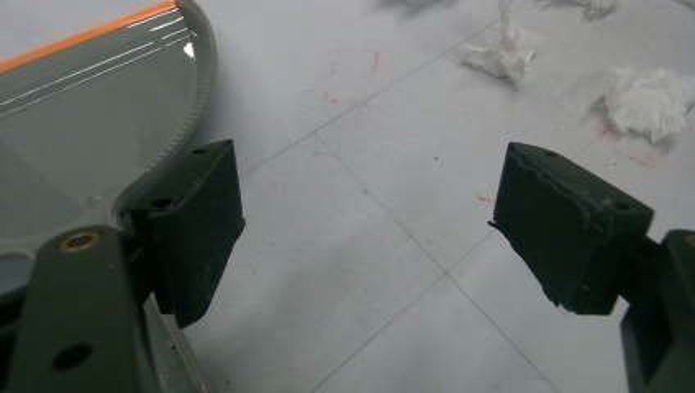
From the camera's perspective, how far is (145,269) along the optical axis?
0.073m

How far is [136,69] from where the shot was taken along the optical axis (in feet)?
0.645

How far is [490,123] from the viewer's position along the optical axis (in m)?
0.183

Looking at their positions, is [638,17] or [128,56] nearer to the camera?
[128,56]

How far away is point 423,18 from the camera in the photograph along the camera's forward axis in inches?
8.75

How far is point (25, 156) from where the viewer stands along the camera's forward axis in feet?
0.551

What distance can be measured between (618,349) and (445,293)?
0.066 m

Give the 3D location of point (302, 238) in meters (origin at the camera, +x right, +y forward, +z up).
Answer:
(-0.018, 0.151, -0.018)

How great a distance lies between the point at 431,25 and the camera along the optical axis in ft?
0.718

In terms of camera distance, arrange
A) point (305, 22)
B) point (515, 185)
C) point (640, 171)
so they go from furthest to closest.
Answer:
point (305, 22), point (640, 171), point (515, 185)

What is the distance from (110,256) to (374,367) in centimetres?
9.6

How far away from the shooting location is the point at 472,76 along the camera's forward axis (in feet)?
0.653

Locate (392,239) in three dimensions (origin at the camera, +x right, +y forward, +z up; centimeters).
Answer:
(2.0, 15.2, -1.9)

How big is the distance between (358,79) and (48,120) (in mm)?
161

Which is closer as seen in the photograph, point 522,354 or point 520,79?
point 522,354

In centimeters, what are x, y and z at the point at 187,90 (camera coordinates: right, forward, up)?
(-8.5, 19.0, 5.7)

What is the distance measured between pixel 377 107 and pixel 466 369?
0.419ft

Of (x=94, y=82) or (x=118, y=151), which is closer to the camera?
(x=118, y=151)

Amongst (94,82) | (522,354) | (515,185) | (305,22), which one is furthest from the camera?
(305,22)

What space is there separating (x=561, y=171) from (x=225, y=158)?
0.085 meters

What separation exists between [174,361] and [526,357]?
12.8 cm

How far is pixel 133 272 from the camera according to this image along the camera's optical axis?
69 millimetres

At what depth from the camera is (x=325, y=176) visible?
0.166 metres
